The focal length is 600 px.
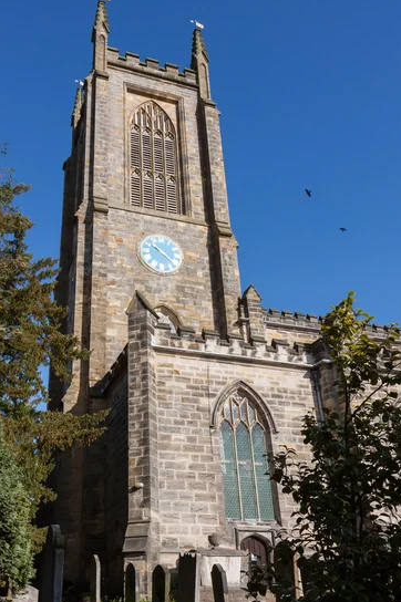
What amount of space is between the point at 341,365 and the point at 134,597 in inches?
249

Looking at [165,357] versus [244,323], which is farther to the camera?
[244,323]

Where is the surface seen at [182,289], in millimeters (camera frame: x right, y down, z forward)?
(-721, -458, 23748)

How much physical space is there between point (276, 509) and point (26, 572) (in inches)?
309

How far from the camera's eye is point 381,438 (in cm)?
580

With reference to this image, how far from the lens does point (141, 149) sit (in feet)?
91.5

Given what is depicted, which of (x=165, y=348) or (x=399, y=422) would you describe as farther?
(x=165, y=348)

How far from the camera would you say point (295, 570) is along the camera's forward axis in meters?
10.3

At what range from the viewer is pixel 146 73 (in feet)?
98.2

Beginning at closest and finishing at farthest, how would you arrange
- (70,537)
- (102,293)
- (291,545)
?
(291,545) < (70,537) < (102,293)

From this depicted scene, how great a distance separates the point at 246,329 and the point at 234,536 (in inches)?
383

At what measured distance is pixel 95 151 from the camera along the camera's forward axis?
83.7 feet

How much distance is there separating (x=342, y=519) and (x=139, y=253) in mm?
19421

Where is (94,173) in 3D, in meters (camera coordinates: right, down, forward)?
(-4.35, -5.26, 24.86)

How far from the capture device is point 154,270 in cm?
2353

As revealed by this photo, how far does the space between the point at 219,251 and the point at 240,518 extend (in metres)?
12.7

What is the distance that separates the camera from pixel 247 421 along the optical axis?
15731 millimetres

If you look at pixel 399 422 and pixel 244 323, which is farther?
pixel 244 323

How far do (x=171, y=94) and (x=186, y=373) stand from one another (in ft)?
62.1

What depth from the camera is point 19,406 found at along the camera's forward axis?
541 inches

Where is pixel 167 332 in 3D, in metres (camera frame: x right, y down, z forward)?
(-0.85, 0.83, 15.70)

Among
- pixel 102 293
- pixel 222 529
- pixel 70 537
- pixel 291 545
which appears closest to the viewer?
pixel 291 545

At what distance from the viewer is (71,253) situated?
27039 millimetres
